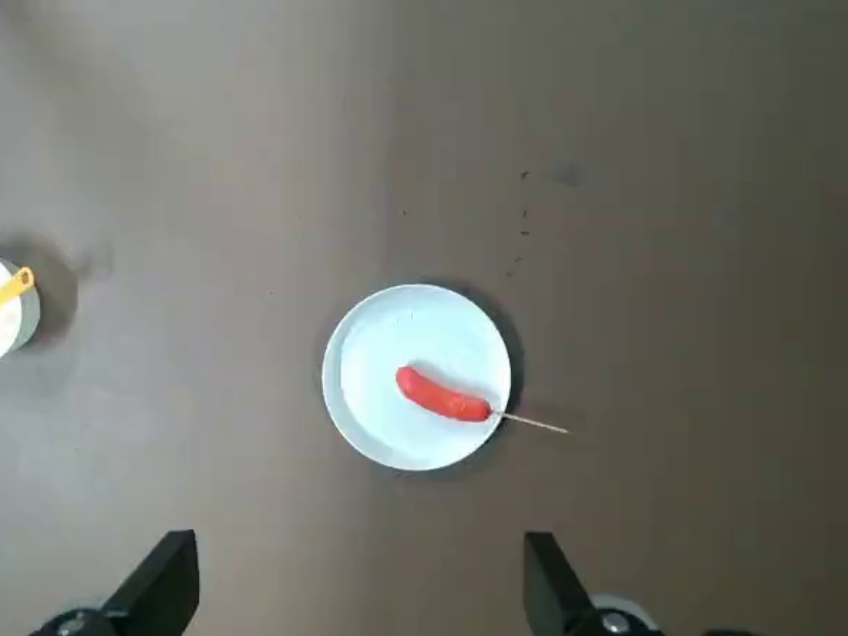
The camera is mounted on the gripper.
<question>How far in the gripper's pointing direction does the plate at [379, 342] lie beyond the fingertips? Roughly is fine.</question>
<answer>397 mm.</answer>
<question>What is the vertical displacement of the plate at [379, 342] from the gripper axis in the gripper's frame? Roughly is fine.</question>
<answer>Up: 10 mm.</answer>
